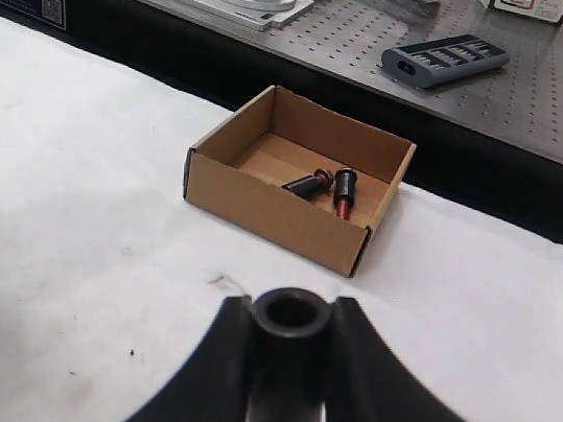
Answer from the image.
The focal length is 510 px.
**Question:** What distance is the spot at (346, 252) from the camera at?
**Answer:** 37.2 cm.

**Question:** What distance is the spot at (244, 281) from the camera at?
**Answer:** 36.3 cm.

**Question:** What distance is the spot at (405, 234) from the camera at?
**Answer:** 44.6 cm.

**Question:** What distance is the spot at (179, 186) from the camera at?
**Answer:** 43.0 cm.

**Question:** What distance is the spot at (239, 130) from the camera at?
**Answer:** 45.7 cm.

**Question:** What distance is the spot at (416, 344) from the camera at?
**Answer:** 35.1 cm.

